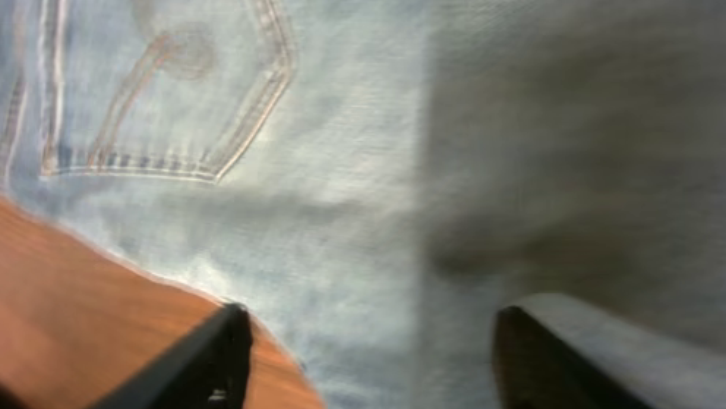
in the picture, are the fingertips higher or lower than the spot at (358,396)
higher
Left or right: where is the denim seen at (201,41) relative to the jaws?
left
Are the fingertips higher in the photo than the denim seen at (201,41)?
no
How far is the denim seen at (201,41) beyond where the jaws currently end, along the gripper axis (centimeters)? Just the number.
14.8
